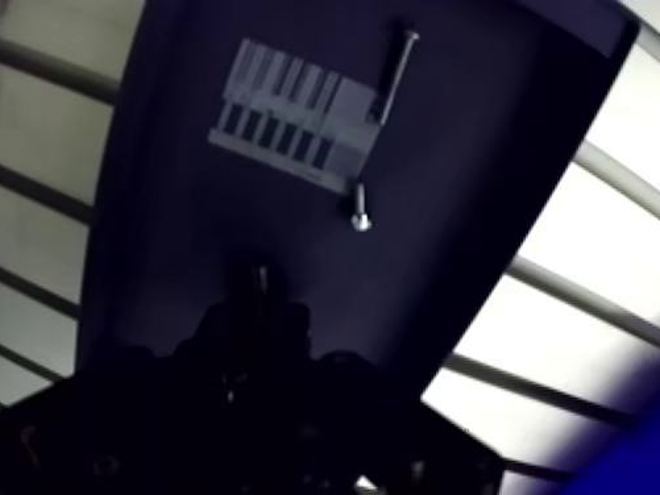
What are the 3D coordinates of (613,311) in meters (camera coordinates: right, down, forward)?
(0.124, 0.028, 0.195)

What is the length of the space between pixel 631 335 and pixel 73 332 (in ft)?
0.832

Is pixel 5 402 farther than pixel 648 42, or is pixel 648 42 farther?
pixel 5 402

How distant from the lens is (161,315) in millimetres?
193

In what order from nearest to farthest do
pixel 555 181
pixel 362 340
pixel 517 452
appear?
1. pixel 555 181
2. pixel 362 340
3. pixel 517 452

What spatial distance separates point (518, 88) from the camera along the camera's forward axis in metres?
0.146

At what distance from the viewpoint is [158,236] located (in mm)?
176

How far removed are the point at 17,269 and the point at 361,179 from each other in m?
0.156

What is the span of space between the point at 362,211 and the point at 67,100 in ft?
0.372

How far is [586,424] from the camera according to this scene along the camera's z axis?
0.722 ft

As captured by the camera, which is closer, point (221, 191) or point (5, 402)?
point (221, 191)

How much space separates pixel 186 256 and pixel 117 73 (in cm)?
7.0

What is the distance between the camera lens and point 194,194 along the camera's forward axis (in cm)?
16.8

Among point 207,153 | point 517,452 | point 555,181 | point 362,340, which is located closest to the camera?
point 555,181

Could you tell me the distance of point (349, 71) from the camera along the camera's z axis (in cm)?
14.7

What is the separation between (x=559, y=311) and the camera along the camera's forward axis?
0.623 ft

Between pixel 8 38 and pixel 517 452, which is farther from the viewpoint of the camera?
pixel 517 452

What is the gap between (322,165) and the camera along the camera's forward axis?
161 mm

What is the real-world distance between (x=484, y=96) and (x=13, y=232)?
0.627 feet

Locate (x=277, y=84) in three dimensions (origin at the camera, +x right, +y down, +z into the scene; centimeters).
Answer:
(-1.6, -5.0, 15.0)

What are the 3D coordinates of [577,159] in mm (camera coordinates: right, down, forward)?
(89, -32, 165)

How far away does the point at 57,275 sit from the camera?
19.4cm

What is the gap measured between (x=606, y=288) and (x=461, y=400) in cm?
8.1
